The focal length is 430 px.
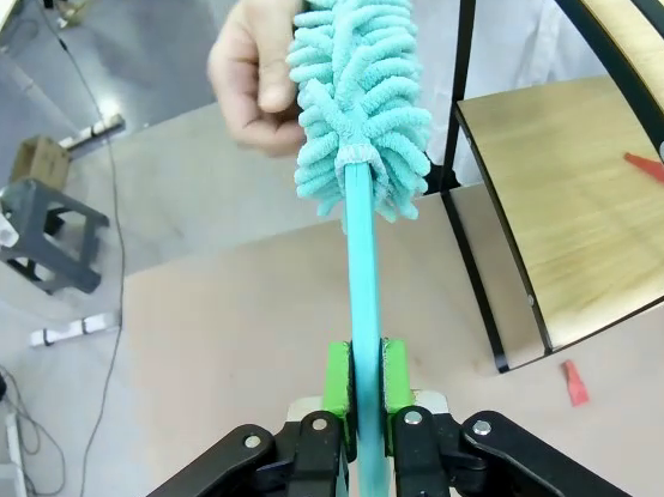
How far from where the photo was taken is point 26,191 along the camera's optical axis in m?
1.32

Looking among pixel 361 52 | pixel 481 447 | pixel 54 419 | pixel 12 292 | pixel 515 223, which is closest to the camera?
pixel 481 447

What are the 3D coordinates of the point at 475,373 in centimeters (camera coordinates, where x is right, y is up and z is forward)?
(13.9, -12.2, 39.8)

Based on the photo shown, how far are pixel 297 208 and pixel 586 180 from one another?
4.267 ft

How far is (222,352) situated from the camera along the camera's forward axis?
1.473 feet

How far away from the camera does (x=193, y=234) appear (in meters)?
1.58

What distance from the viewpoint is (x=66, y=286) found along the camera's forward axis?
5.202 ft

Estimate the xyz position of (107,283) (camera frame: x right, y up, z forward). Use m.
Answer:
(-0.888, -0.139, 1.564)

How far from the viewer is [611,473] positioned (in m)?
0.33

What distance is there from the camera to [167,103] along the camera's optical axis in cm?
186.8

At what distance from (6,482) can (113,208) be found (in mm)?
1321

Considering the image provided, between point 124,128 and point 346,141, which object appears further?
point 124,128

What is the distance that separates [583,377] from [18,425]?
2.00 metres

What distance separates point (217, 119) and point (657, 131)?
6.020 feet

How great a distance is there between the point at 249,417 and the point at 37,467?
161.1cm

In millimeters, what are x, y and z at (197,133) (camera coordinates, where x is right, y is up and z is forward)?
(-578, 490, 1760)

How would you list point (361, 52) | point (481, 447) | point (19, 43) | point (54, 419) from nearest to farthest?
1. point (481, 447)
2. point (361, 52)
3. point (54, 419)
4. point (19, 43)

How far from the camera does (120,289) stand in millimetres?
1540

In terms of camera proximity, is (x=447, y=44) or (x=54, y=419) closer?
(x=447, y=44)

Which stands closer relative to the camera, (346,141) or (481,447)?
(481,447)

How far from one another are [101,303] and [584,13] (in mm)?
1752

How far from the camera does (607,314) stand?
245 millimetres

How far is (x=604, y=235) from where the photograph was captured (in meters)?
0.26
